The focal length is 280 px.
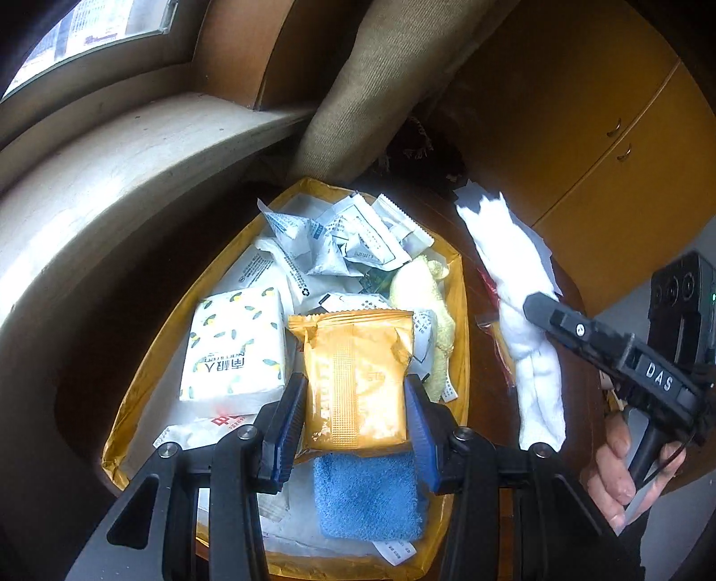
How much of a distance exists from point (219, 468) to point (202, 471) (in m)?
0.01

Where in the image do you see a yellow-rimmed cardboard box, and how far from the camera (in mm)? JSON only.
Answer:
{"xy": [461, 286], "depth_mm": 250}

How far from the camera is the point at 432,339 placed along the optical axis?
175mm

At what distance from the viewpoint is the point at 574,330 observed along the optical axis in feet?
0.39

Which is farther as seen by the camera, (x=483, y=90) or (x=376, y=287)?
(x=483, y=90)

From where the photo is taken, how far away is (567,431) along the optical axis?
11.60 inches

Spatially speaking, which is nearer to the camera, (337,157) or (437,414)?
(437,414)

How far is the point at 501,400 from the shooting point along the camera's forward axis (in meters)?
0.26

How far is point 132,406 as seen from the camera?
4.10 inches

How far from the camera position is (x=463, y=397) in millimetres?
176

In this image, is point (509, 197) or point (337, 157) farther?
point (509, 197)

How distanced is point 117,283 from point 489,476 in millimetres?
241

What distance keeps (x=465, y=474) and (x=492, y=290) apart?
1.158 feet

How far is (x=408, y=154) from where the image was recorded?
1.332 ft

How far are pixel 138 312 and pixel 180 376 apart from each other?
0.06 meters

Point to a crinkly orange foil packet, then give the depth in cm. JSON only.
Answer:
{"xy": [355, 375], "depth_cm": 11.8}

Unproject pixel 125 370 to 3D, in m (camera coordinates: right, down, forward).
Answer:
(-0.153, 0.041, 0.134)

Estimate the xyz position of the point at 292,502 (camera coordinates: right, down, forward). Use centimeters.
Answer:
(-3.7, 11.9, 13.5)

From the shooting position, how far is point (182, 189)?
0.452ft
